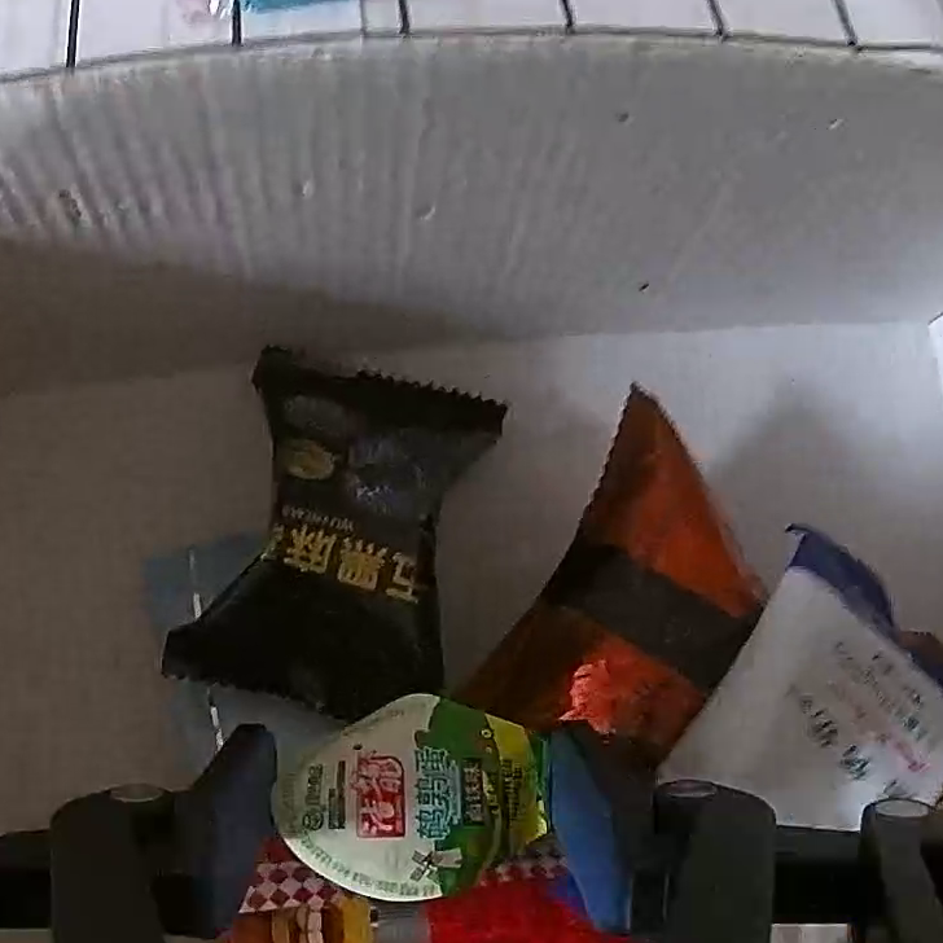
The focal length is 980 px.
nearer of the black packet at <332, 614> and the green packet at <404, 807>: The green packet
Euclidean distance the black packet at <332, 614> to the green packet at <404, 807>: 2 inches
